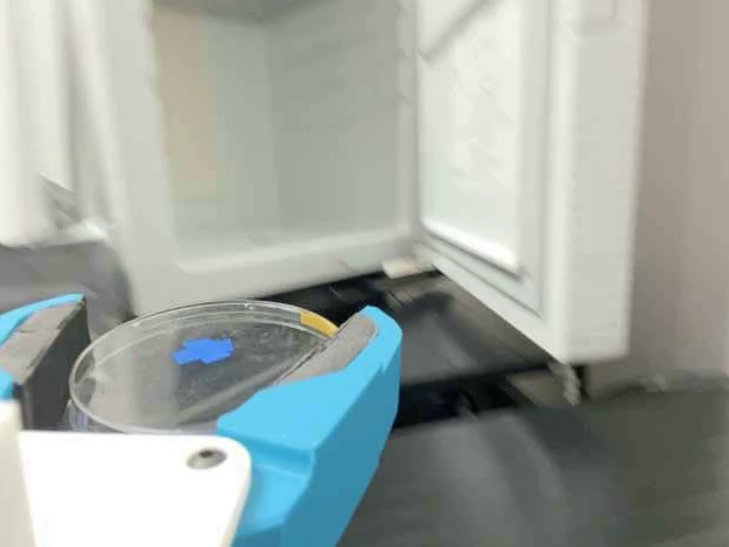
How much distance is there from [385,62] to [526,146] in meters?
0.330

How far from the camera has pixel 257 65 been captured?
0.699 meters

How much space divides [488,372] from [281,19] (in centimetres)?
54.7

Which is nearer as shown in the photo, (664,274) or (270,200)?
(664,274)

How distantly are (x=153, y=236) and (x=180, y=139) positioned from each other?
32.3 cm

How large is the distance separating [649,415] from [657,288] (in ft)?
0.446

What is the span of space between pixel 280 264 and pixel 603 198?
0.947 ft

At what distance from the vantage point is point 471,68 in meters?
0.372

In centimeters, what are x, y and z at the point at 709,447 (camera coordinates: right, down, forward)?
(15.9, 8.0, 23.6)

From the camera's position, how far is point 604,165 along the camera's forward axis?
249mm

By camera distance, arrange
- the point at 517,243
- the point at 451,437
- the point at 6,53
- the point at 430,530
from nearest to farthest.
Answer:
the point at 430,530 → the point at 451,437 → the point at 517,243 → the point at 6,53

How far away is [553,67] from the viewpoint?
9.78 inches

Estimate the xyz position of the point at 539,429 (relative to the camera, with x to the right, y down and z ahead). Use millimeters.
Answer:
(89, 80, 259)

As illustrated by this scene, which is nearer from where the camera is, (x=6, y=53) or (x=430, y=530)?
(x=430, y=530)

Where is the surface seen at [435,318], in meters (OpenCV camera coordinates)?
(0.065, 0.042, 0.463)

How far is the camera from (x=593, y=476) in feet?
0.724

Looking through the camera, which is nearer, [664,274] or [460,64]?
[664,274]

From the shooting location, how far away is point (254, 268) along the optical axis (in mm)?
447

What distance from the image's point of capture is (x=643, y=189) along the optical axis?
369 millimetres

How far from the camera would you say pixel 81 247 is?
0.347 meters

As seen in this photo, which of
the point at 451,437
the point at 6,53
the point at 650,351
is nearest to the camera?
the point at 451,437

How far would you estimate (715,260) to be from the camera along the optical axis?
0.318 meters

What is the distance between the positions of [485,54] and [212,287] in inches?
10.75
